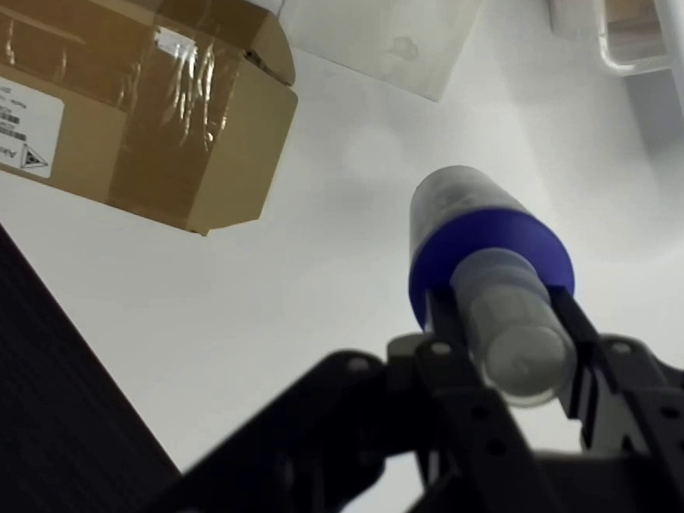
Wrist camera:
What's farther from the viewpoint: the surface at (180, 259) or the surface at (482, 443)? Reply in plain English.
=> Of the surface at (180, 259) and the surface at (482, 443), the more distant from the viewpoint is the surface at (180, 259).
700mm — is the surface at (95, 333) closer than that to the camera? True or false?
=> true
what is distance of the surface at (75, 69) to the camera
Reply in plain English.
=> The surface at (75, 69) appears at a camera distance of 340mm.
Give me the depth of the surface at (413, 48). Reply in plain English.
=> The distance between the lens and the surface at (413, 48) is 402mm.
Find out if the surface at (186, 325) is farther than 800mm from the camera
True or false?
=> false
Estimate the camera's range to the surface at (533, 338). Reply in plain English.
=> The distance from the camera to the surface at (533, 338) is 127mm.
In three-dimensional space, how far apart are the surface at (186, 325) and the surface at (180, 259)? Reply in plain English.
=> Straight-line distance, the surface at (186, 325) to the surface at (180, 259): 54mm.
